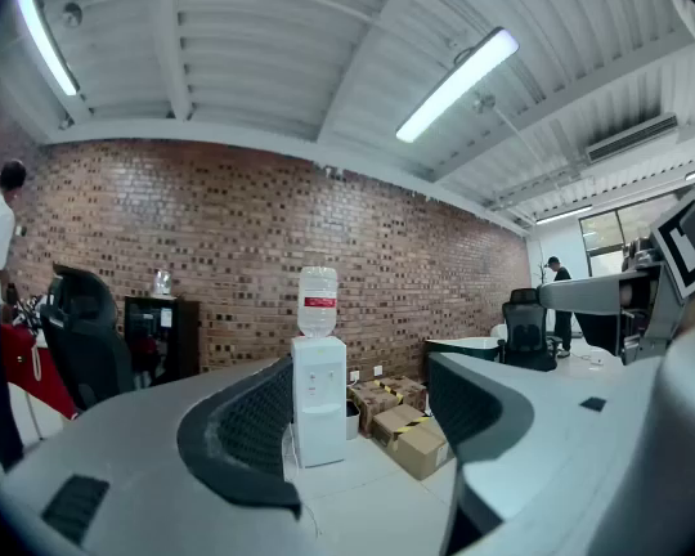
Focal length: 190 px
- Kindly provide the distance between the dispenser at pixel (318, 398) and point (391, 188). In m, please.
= 2.19
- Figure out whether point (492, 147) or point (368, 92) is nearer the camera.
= point (368, 92)
